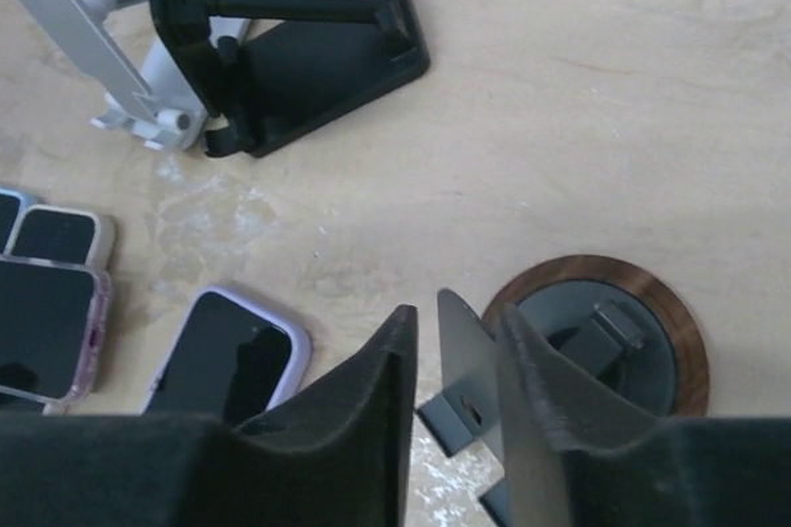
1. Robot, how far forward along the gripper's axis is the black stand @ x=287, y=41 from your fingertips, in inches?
8.2
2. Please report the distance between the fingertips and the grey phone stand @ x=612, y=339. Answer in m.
0.075
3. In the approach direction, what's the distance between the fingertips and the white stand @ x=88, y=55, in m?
0.185
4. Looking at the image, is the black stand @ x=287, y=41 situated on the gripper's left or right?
left
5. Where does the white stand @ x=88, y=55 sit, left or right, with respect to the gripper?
left
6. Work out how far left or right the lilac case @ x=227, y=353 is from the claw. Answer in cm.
left: 11.3
